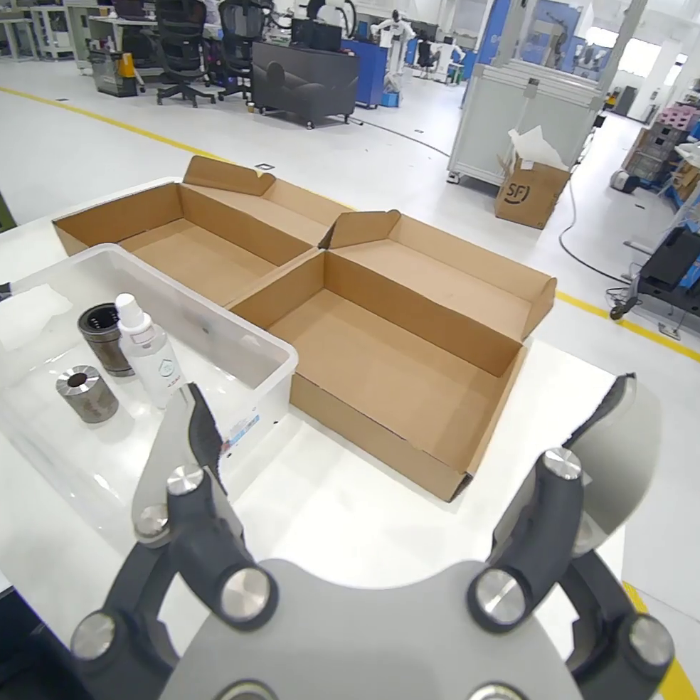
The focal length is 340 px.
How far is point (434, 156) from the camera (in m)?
3.135
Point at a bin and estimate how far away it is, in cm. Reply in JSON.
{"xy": [257, 342], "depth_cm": 35.0}
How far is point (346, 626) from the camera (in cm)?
5.4
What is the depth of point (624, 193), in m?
3.401
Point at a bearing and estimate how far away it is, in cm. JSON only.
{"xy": [103, 342], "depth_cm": 34.4}
